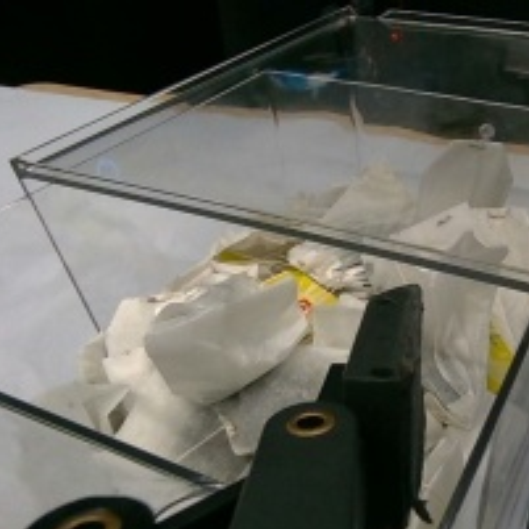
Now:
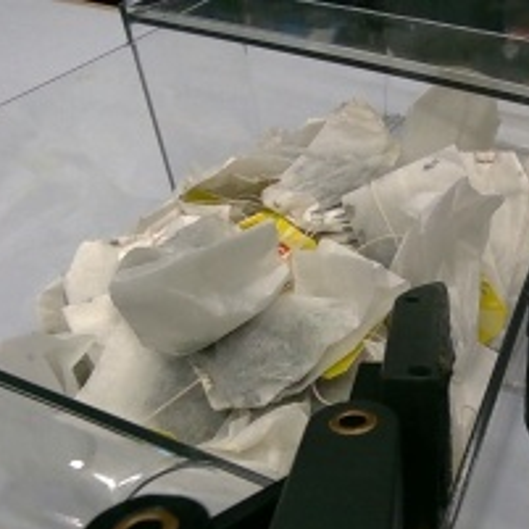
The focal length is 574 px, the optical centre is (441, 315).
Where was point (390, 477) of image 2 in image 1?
on the gripper
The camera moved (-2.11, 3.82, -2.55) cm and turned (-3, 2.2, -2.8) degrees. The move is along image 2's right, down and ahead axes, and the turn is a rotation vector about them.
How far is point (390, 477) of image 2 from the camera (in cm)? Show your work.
In image 1: it moves with the camera, so can't triangulate
Depth by eye ~ 6.2 cm
